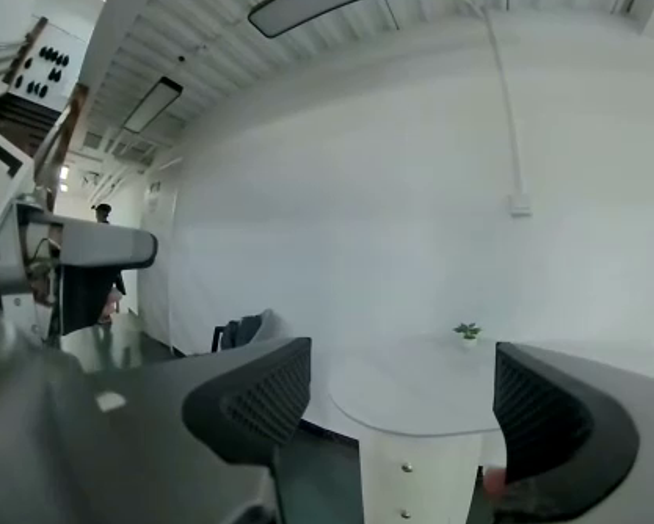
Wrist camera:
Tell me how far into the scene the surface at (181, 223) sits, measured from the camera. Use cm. 229.0cm, roughly.
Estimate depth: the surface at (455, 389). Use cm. The camera is 51.3cm from the surface at (455, 389).
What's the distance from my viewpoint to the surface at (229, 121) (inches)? Close to 75.6in.
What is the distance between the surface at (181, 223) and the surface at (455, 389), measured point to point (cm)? Straight line: 259.1cm.
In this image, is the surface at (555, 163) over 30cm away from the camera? yes
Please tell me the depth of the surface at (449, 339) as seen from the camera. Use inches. About 34.1in from the camera.
